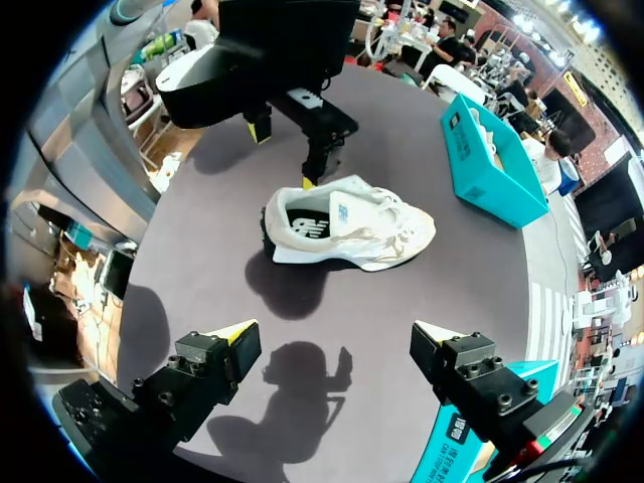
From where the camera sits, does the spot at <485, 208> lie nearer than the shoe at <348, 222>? No
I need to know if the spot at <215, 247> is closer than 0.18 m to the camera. No
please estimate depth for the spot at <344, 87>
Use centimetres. 54.6 cm
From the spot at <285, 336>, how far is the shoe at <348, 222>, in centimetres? 19.3 cm
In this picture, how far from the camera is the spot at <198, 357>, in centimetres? 6.0 cm
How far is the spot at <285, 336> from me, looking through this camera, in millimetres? 296 mm
